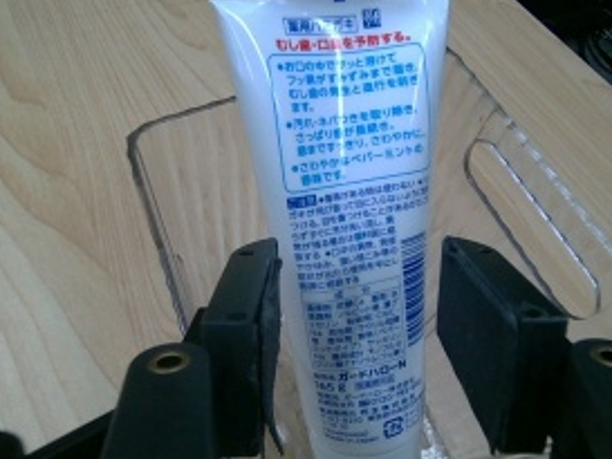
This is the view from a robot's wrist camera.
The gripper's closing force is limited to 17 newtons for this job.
Which is the far one, the point at (164, 392) or the white tube at (355, 231)? Reply in plain English. -> For the point at (164, 392) versus the white tube at (355, 231), the deeper object is the white tube at (355, 231).
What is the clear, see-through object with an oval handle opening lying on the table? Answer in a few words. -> A clear plastic tray
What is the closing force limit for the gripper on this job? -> The closing force limit is 17 newtons.
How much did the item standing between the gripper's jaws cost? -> I can't tell from the photo how much it cost.
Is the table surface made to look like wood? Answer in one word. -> Yes
